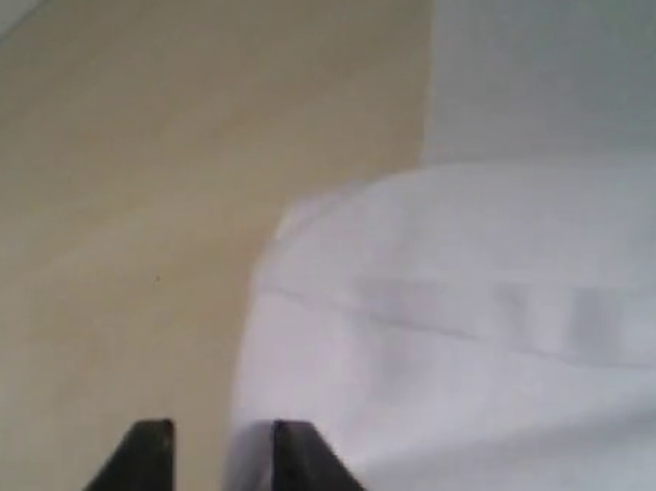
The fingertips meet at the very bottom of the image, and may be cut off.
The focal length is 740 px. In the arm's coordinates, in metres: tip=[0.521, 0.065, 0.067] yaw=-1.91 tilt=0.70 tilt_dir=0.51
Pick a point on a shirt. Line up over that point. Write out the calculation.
Shirt: pixel (493, 400)
Where the gripper would land: (416, 420)
Gap right in the image ~ 0.020 m
Gap up in the image ~ 0.006 m
Image right, in the arm's axes = (cos(yaw), sin(yaw)) = (cos(-1.91), sin(-1.91)) = (-0.333, -0.943)
Image up, in the arm's axes = (-sin(yaw), cos(yaw)) = (0.943, -0.333)
Move = gap right * image right + gap up * image up = 0.020 * (-0.333, -0.943) + 0.006 * (0.943, -0.333) = (-0.001, -0.021) m
Target = tip + move = (0.521, 0.065) + (-0.001, -0.021) = (0.520, 0.044) m
Length of the move = sqrt((-0.001)**2 + (-0.021)**2) = 0.021 m
Lined up to begin with (within 0.02 m)? 0.021 >= 0.02, so no
